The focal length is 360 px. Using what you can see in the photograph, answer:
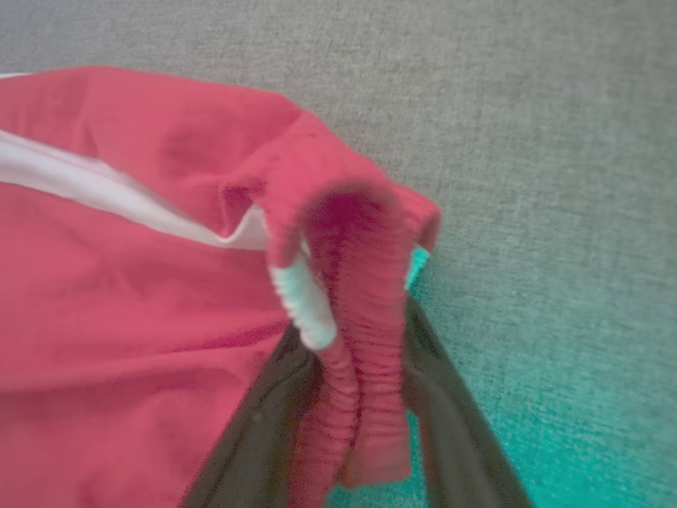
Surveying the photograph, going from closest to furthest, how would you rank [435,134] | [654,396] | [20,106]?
1. [654,396]
2. [435,134]
3. [20,106]

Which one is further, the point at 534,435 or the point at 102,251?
the point at 102,251

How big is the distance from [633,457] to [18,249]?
21.2 centimetres

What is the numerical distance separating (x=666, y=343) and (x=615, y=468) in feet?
0.103

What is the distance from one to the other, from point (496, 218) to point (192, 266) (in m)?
0.093

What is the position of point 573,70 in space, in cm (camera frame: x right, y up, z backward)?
(6.6, 5.2, -9.9)

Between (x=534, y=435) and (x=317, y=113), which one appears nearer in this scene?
(x=534, y=435)

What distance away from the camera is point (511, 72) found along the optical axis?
105 mm

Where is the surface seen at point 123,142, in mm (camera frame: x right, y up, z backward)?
(-71, 37, -123)

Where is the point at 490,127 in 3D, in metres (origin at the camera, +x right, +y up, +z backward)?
(0.043, 0.036, -0.102)

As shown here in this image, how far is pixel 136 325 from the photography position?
0.117 meters

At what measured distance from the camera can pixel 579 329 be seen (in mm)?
83

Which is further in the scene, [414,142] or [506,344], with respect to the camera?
[414,142]

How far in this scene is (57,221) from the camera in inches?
5.50

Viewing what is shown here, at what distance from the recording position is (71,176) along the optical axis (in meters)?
0.135

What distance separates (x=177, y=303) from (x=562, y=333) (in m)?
0.112

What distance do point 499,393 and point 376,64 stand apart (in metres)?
0.106

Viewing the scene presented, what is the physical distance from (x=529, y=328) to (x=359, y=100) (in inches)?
3.37

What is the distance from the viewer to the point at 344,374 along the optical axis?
0.282 feet

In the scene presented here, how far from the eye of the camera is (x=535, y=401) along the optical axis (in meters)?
0.082

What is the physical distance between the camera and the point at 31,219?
14.6 centimetres

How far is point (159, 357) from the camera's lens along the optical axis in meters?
0.110

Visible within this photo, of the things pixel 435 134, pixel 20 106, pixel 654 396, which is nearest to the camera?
pixel 654 396
